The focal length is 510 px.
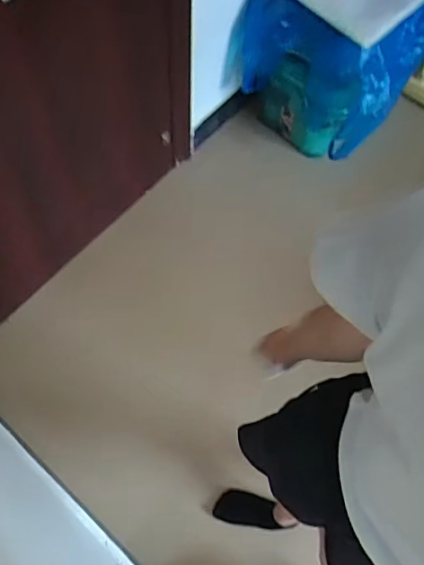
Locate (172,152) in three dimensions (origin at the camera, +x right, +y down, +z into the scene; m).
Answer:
(-0.136, -0.429, 1.725)

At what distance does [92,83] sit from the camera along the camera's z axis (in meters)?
1.358

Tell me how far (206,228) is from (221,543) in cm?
103.3

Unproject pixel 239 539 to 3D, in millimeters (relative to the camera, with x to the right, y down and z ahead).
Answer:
(68, 640, 1238)

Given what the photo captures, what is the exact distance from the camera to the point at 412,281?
0.918 ft

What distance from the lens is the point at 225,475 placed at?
4.483 feet

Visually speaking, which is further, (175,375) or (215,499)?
(175,375)

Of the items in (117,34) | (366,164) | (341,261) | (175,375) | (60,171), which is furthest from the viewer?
(366,164)

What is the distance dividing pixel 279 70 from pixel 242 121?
0.760 ft

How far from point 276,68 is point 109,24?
1.822 ft

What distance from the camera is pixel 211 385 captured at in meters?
1.702

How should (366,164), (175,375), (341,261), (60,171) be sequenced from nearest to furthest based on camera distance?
(341,261) → (60,171) → (175,375) → (366,164)

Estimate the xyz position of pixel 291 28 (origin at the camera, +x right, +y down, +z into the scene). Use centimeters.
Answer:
(21.1, -68.2, 145.4)

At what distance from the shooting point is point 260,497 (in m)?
1.314

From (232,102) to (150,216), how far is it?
1.500 feet

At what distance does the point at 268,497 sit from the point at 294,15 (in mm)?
1267

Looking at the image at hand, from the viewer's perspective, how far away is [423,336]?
283 mm

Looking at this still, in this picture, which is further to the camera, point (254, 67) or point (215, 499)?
point (254, 67)

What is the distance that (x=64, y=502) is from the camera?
3.760ft

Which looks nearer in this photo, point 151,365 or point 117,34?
point 117,34

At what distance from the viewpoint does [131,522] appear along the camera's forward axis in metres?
1.256

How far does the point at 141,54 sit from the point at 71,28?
312 mm

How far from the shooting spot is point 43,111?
1.323 metres
